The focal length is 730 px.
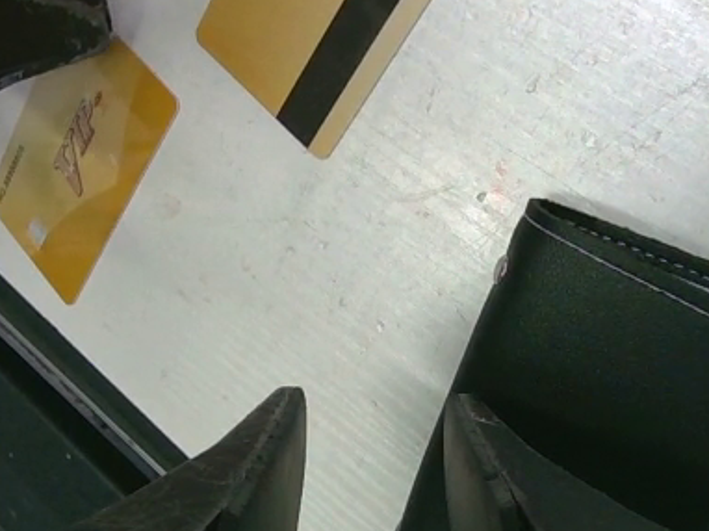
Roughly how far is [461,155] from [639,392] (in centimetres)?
6.6

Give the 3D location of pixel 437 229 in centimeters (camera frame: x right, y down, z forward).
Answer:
(2.0, -0.8, 17.4)

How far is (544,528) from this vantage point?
0.075 metres

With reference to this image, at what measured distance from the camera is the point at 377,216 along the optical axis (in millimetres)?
182

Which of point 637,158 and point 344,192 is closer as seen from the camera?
point 637,158

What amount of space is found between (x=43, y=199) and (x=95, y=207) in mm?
26

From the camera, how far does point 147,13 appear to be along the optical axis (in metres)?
0.213

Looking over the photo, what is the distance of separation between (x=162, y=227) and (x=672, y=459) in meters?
0.154

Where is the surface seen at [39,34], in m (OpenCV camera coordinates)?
(-0.082, -0.060, 0.198)

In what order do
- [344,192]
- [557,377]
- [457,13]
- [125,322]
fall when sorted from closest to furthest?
1. [557,377]
2. [457,13]
3. [344,192]
4. [125,322]

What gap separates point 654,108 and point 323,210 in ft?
0.272

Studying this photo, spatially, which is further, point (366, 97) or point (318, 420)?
point (318, 420)

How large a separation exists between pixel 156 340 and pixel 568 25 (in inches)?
5.90

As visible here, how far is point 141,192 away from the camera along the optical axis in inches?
8.80

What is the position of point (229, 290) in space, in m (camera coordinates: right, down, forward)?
(-0.036, 0.007, 0.210)

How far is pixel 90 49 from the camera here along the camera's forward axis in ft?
0.684

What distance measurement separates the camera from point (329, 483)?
0.658 feet

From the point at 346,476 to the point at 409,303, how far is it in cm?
5.4

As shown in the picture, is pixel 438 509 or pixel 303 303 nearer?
pixel 438 509

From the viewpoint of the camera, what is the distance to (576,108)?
0.153 m

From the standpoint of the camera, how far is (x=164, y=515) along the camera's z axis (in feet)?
0.266

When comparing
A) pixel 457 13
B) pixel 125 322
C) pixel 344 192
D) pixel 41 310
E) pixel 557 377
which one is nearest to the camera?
pixel 557 377

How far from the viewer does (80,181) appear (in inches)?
9.32
